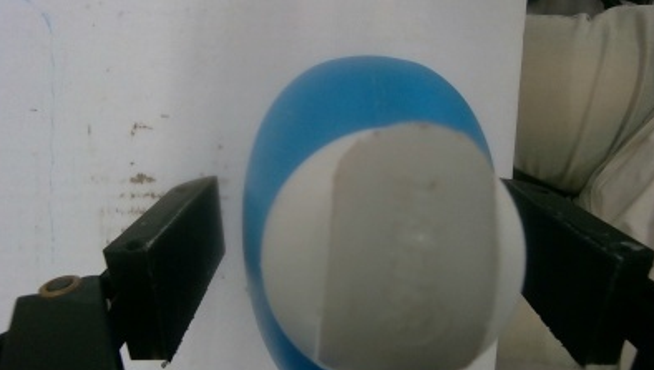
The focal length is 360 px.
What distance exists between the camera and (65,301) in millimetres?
62

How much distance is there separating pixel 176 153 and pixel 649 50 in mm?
397

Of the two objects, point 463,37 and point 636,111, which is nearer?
point 463,37

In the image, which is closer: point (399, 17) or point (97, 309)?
point (97, 309)

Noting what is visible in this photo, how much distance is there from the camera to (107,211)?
0.23 m

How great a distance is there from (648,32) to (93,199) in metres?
0.47

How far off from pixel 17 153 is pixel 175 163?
107mm

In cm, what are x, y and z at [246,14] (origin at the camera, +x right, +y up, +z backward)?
(-5.1, 10.8, -22.6)

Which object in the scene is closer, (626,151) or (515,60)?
(515,60)

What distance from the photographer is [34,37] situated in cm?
22.9

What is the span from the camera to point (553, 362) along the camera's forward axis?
1.177 feet

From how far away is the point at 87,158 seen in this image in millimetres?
233

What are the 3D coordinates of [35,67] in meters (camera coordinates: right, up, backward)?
(-0.190, 0.077, -0.230)

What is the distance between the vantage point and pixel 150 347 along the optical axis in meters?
0.07

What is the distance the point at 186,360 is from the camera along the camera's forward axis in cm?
23.9

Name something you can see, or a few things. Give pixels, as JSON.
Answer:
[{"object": "brass-coloured ring", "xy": [58, 284]}]

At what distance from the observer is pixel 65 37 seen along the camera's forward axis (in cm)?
22.9

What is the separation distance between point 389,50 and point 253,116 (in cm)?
9.5
